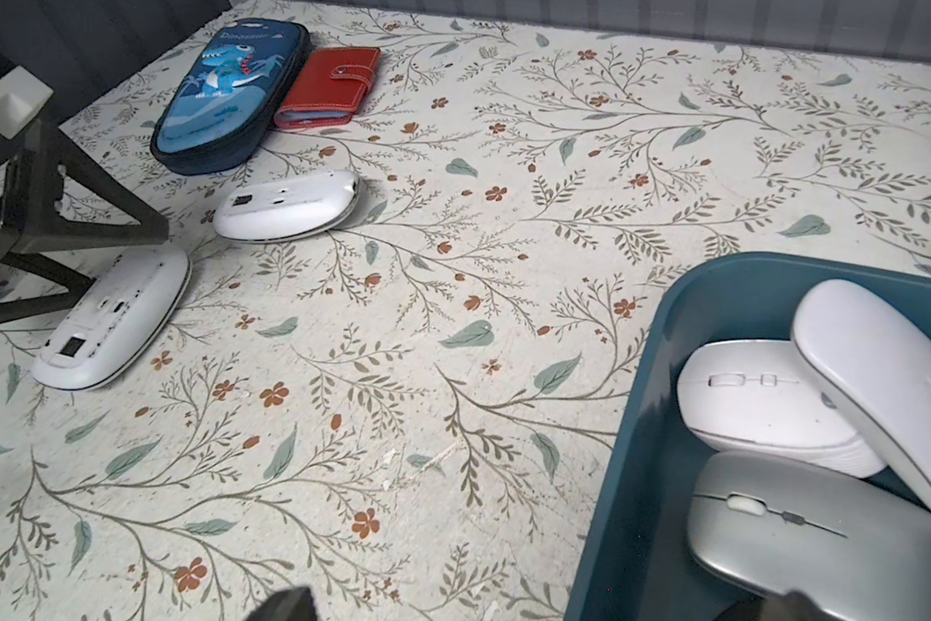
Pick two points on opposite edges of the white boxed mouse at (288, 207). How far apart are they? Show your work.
True span ~ 11.0 cm
Edges: (213, 224), (358, 192)
Span in the image = sqrt((358 - 213)**2 + (224 - 192)**2) = 148 px
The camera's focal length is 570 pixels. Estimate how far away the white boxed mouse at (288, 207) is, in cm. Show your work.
Distance = focal length * true span / span in the image = 570 * 11.0 / 148 = 42.4 cm
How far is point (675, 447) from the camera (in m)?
0.282
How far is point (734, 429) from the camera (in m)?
0.264
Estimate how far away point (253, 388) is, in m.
0.349
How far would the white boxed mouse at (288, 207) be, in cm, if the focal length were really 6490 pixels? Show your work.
Distance = focal length * true span / span in the image = 6490 * 11.0 / 148 = 482.4 cm
